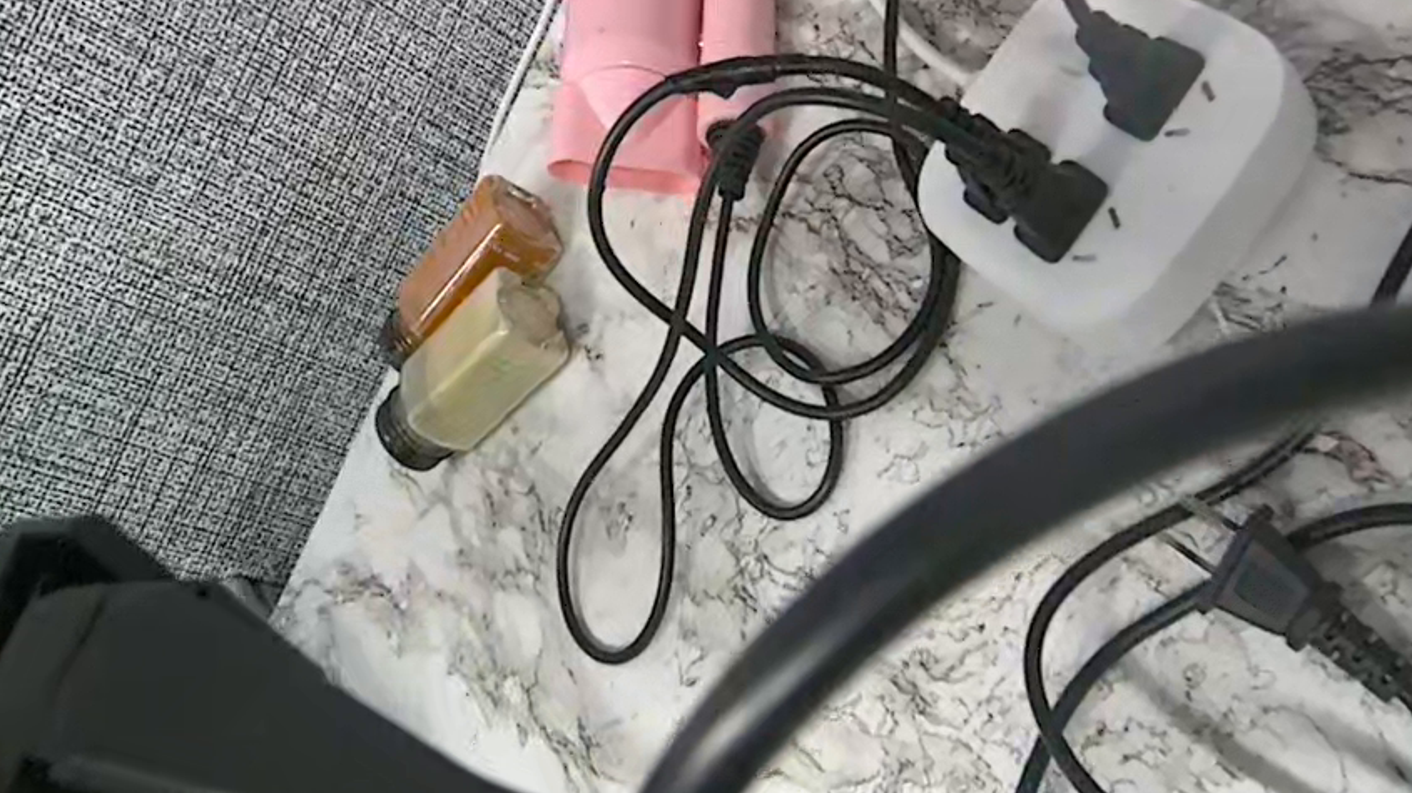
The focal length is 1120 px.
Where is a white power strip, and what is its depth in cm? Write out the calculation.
Position in the image: (1123, 164)
Edges: (981, 71), (1253, 242)
Size in the image = √((1253 - 981)² + (242 - 71)²) = 321 px
Physical size ≈ 10.3 cm
Distance = focal length · physical size / size in the image = 1120 · 10.3 / 321 = 35.9 cm
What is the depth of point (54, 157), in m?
0.629
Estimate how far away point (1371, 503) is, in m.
0.288
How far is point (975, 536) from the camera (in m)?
0.073
